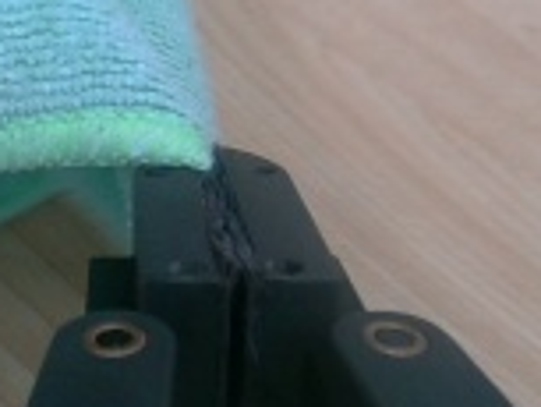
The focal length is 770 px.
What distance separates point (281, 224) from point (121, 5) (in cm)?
6.9

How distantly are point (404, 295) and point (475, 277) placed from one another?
1.9cm

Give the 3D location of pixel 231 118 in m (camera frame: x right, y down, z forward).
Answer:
(-0.011, -0.023, 0.210)

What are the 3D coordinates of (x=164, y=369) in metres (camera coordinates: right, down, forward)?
(-0.009, 0.014, 0.067)

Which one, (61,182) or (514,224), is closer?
(61,182)

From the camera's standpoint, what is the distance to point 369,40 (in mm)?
231

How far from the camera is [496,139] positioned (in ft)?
0.72

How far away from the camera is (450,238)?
20.3 cm

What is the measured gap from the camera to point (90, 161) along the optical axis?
0.364ft

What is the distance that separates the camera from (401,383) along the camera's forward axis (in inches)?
2.72

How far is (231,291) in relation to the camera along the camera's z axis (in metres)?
0.08

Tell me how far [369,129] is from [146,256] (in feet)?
0.46

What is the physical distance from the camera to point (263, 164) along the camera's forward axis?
4.63 inches

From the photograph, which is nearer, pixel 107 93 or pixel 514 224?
pixel 107 93

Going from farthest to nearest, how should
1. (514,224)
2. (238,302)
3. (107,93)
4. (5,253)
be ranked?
(514,224), (5,253), (107,93), (238,302)

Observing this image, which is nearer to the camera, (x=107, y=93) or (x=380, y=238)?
(x=107, y=93)

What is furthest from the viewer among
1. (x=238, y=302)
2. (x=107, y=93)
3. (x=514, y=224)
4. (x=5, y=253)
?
(x=514, y=224)

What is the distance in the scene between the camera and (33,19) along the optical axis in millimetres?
114

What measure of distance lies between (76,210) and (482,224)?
103 millimetres

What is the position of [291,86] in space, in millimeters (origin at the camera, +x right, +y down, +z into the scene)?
(5, -33, 219)

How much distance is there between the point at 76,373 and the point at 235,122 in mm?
149

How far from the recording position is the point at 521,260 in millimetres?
203

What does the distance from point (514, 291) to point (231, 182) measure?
0.11m
